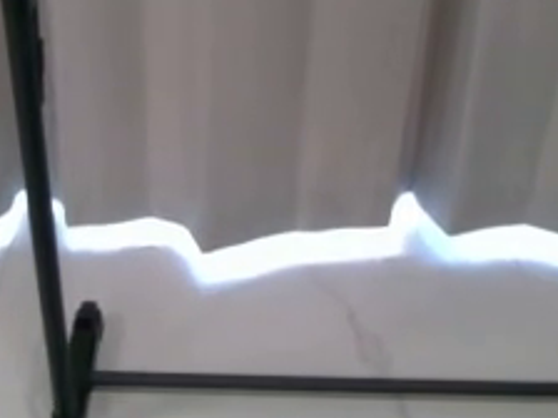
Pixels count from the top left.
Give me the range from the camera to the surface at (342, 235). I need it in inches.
roughly 51.4 inches

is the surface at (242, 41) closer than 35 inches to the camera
no

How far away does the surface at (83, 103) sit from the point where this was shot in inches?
roughly 45.3 inches

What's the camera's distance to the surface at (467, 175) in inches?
roughly 50.0 inches

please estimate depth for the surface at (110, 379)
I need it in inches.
roughly 40.5 inches

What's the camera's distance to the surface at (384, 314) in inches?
roughly 46.2 inches

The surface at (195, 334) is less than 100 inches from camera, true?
yes

